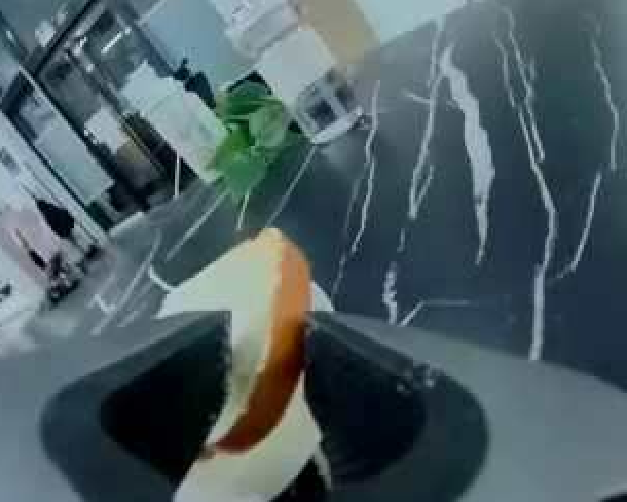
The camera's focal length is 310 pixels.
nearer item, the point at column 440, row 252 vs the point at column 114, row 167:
The point at column 440, row 252
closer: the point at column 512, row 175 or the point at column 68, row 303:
The point at column 512, row 175
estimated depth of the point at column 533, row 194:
145 mm
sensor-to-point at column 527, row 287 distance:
123 mm
